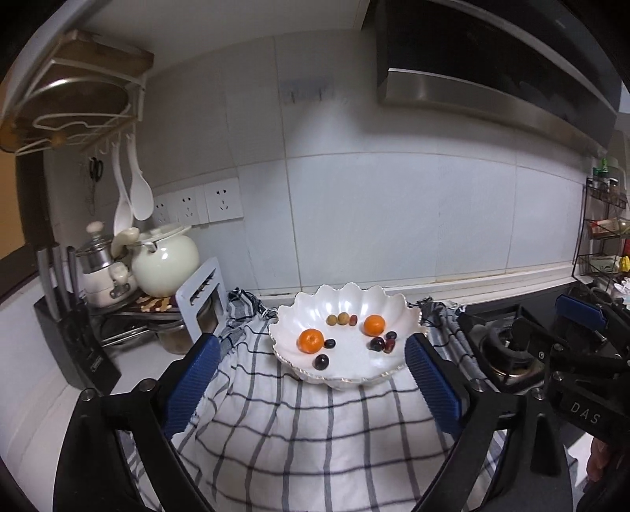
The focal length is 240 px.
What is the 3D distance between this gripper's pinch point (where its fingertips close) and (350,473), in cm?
25.5

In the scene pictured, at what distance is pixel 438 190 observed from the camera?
481 millimetres

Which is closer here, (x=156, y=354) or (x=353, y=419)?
(x=353, y=419)

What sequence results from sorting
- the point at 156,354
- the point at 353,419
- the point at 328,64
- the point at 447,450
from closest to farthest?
the point at 447,450 → the point at 353,419 → the point at 328,64 → the point at 156,354

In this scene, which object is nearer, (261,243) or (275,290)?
(261,243)

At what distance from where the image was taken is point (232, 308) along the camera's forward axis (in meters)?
0.546

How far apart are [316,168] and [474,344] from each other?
0.464m

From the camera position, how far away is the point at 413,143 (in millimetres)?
443

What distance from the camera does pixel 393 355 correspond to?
41.2 centimetres

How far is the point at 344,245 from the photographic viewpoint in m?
0.546

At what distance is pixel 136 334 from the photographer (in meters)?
0.432

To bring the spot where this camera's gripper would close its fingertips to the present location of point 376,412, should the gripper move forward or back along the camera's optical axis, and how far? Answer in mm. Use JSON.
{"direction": "forward", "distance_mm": 185}

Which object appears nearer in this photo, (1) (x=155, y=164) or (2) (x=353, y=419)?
(2) (x=353, y=419)

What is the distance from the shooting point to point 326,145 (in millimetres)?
458

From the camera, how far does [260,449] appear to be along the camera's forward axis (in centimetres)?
26.8

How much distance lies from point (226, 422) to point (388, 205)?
526 millimetres

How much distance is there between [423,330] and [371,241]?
238 mm

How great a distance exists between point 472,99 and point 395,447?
1.976 feet

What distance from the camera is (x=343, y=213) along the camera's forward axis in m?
0.516

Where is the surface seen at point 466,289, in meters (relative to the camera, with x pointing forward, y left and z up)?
(0.563, -0.421, -0.060)

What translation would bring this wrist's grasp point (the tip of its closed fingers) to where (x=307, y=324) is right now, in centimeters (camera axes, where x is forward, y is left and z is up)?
(37.7, 1.0, -8.6)

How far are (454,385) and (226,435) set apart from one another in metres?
0.356

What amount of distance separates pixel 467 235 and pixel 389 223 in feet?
0.727

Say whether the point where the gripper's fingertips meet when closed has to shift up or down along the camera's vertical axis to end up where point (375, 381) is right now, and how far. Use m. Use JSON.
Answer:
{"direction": "down", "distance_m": 0.126}

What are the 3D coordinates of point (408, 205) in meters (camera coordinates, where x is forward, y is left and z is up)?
(0.501, -0.216, 0.139)

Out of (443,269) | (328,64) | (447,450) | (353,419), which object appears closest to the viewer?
(447,450)

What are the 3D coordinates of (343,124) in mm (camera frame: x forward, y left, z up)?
(438, -64, 296)
